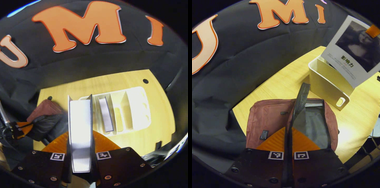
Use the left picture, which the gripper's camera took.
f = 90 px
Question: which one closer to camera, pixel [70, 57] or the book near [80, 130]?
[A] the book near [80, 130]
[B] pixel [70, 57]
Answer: A

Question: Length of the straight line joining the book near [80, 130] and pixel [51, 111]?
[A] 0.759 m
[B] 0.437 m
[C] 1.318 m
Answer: B

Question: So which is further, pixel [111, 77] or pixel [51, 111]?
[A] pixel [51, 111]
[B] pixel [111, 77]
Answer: B

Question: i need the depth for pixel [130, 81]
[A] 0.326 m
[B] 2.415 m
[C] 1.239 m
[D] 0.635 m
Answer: D

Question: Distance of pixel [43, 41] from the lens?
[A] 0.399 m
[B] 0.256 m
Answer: B

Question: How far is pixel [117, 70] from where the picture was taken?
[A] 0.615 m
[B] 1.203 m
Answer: A

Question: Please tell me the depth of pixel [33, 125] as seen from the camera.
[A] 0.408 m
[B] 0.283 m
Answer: B

